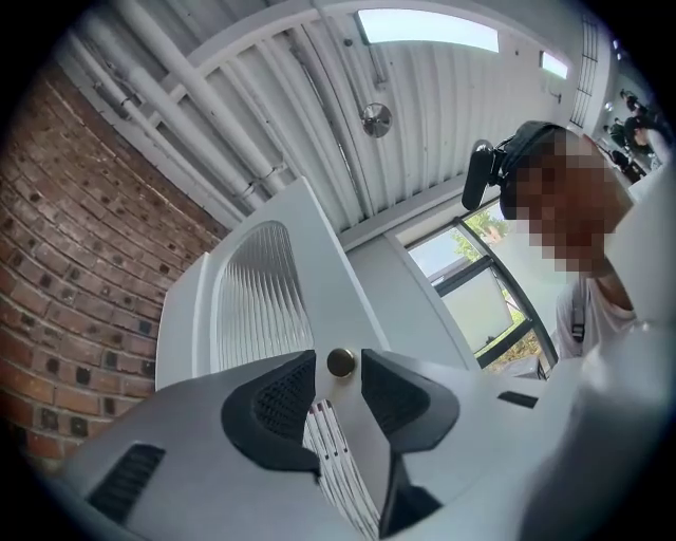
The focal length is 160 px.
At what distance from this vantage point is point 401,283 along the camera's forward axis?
1.42 metres

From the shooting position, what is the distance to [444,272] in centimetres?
162.1

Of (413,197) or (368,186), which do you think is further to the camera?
(413,197)

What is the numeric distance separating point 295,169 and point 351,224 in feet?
2.78

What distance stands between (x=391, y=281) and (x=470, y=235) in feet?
3.98

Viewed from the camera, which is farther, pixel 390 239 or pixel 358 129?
pixel 390 239

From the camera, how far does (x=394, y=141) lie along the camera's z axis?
1114 millimetres

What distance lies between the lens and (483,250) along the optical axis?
4.741 feet

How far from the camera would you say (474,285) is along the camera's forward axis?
140.4 centimetres

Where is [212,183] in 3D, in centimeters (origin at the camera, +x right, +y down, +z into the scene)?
(-67.0, -47.5, 66.6)

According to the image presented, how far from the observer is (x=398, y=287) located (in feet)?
4.63

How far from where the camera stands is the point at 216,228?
795mm

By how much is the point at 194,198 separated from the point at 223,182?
0.690 feet

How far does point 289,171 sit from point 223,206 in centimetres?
58.9

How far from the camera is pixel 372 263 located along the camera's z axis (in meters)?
1.61

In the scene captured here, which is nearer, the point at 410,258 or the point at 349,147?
the point at 349,147

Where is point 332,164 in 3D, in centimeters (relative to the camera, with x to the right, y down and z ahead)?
(-4.2, -87.1, 115.4)
